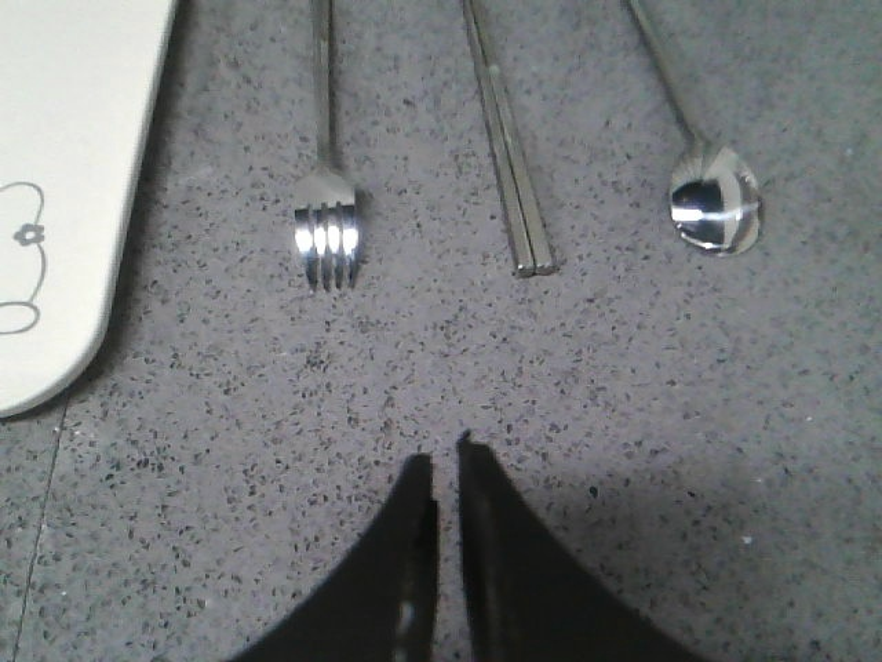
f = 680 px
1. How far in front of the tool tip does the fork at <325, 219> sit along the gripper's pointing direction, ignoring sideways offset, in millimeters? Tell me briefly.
It's 163 millimetres.
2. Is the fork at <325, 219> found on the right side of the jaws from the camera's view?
No
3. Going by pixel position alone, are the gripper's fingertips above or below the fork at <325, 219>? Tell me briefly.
In the image, the gripper's fingertips are below the fork at <325, 219>.
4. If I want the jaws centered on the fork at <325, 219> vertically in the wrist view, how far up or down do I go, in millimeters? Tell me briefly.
It's 13 millimetres up.
